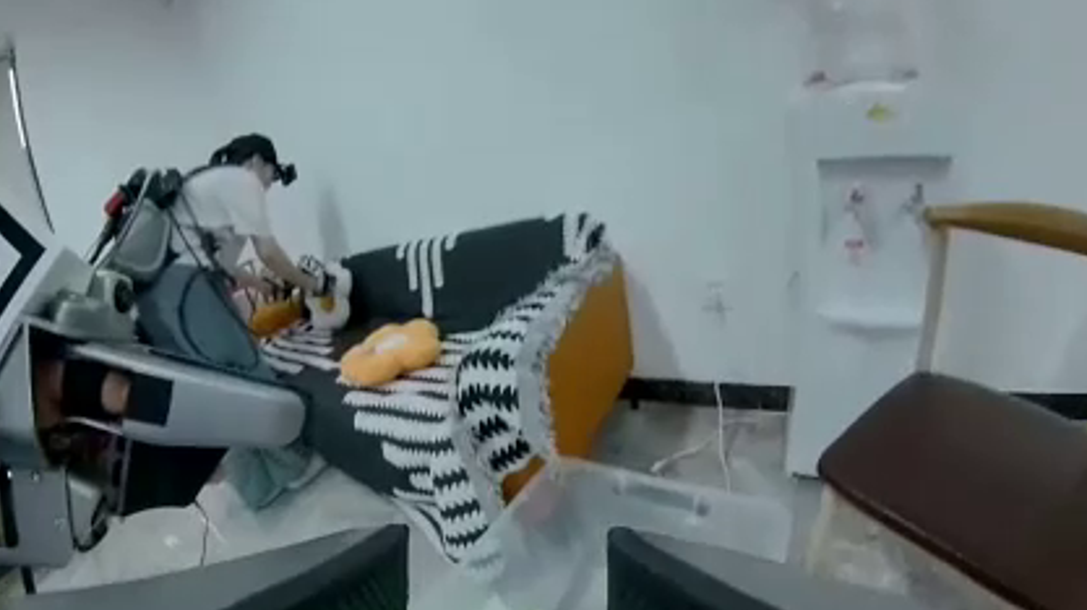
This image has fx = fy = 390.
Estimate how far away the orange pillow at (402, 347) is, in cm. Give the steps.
Real size ≈ 27.1 cm
Edges: (342, 372), (437, 334)
Apparent size = √((437 - 342)² + (372 - 334)²) = 102 px
Depth = focal length × real size / apparent size = 390 × 27.1 / 102 = 103.6 cm
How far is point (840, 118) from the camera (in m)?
0.477
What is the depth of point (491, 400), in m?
0.613
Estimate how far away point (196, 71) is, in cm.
168.4
